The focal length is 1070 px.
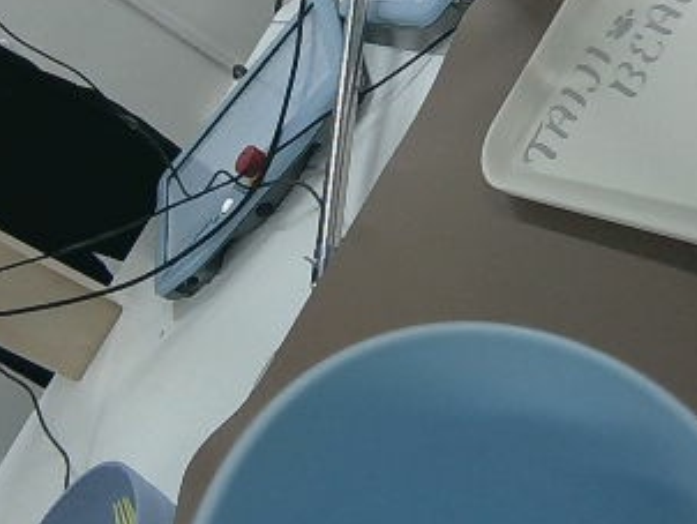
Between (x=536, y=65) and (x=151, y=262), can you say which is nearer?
(x=536, y=65)

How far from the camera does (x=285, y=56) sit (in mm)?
1048

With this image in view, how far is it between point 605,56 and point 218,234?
546mm

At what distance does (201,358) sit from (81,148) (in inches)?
25.51

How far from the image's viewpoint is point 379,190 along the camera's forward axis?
589mm

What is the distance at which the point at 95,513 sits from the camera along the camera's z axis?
75.9 centimetres

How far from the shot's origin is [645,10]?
0.468m

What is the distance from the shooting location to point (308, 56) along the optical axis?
999 millimetres

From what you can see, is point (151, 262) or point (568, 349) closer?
point (568, 349)

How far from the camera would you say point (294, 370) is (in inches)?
22.33

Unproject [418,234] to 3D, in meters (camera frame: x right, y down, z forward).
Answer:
(0.035, -0.014, 0.536)

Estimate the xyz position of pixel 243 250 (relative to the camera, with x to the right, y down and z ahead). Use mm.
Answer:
(-95, -11, 975)

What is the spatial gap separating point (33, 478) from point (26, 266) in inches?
8.37

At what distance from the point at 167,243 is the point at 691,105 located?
0.717 meters

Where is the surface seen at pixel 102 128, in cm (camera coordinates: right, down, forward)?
(-34.4, -18.8, 150.5)

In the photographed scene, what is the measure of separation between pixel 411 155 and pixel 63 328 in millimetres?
658

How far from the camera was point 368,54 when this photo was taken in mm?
949

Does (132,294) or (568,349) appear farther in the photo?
(132,294)

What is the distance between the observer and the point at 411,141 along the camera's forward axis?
1.925 feet

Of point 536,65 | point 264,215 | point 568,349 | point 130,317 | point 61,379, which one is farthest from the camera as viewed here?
point 61,379

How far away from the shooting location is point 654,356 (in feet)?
1.216

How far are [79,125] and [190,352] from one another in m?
0.639

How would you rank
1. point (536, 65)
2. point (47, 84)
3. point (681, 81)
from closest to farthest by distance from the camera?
point (681, 81)
point (536, 65)
point (47, 84)
